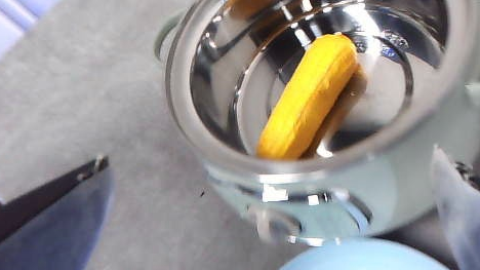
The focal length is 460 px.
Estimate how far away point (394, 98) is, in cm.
39.5
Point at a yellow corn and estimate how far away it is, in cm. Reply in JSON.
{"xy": [308, 97], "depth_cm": 36.7}
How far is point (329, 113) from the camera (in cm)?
39.2
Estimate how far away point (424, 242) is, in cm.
35.6
